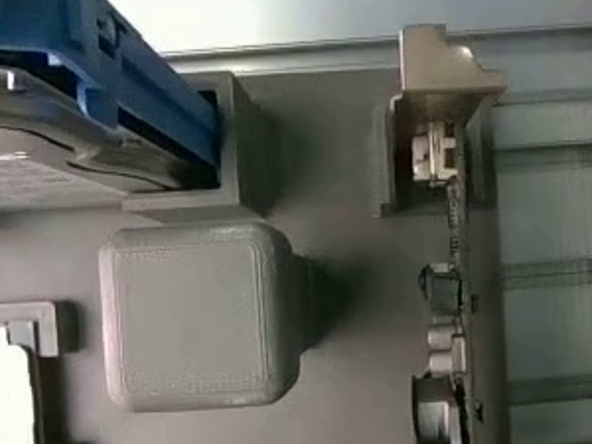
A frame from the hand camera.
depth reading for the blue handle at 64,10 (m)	0.12
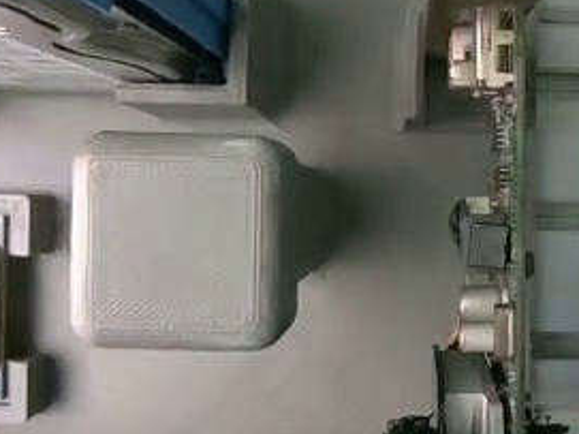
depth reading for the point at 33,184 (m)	0.26
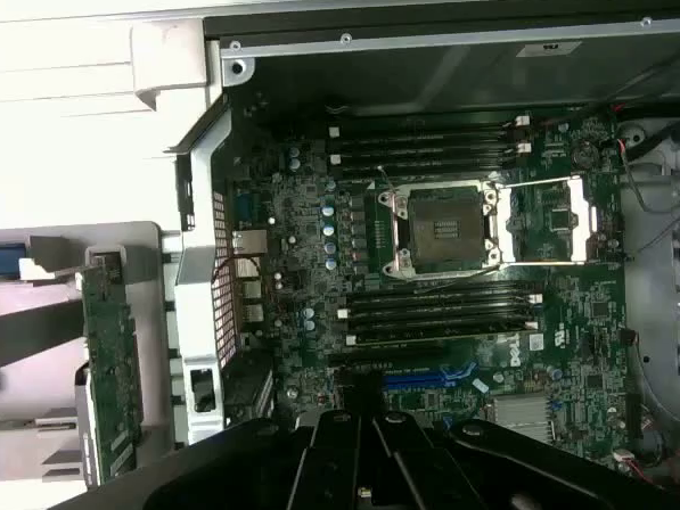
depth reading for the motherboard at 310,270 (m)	0.35
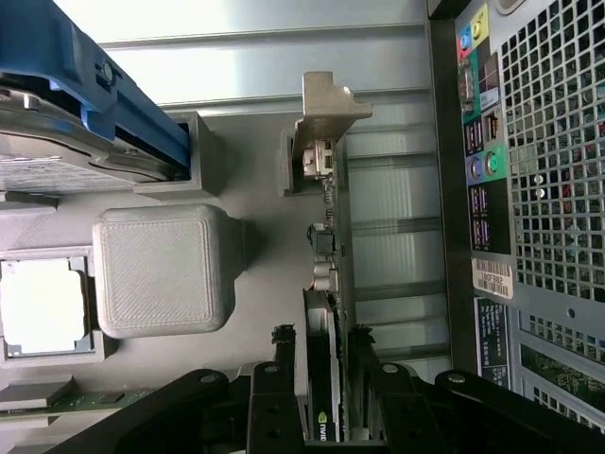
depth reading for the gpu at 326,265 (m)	0.15
